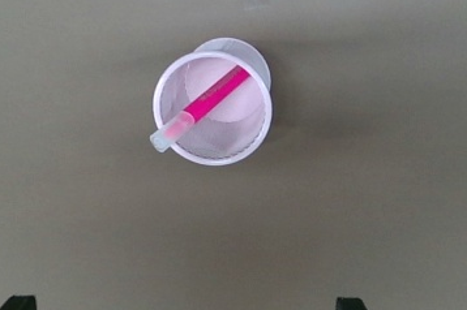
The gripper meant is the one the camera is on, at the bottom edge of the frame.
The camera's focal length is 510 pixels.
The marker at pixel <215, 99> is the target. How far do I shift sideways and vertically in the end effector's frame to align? right by 0.6 cm; up by 5.5 cm
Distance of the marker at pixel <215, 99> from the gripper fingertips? 26.3 cm
